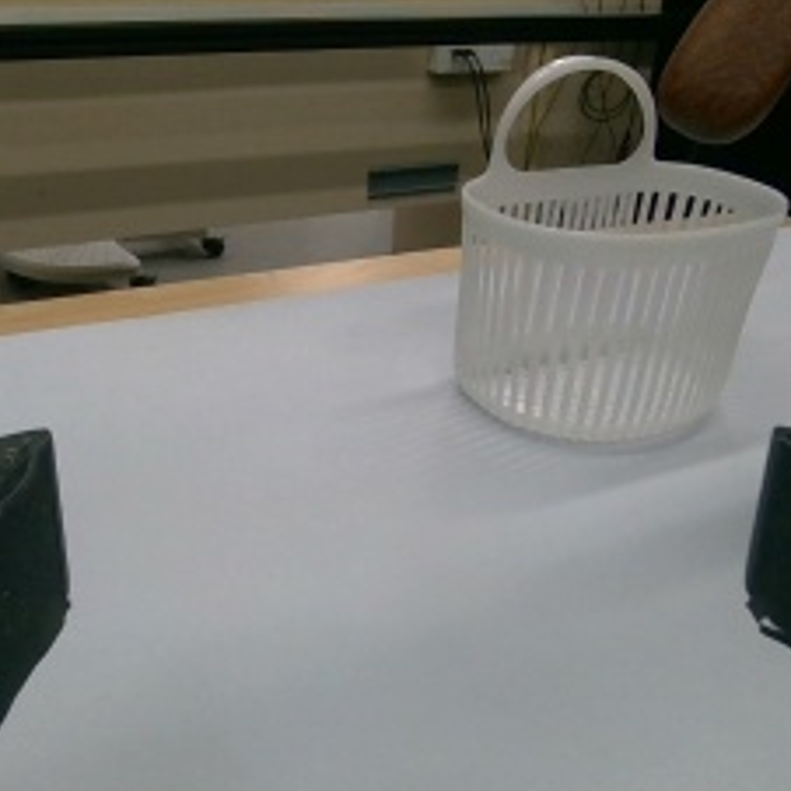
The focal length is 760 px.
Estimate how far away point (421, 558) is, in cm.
26.4
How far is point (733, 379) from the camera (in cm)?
37.6
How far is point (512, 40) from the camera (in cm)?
119.9
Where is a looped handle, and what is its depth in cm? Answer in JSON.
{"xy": [572, 64], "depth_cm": 32.6}
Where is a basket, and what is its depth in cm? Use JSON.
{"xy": [614, 250], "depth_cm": 27.4}
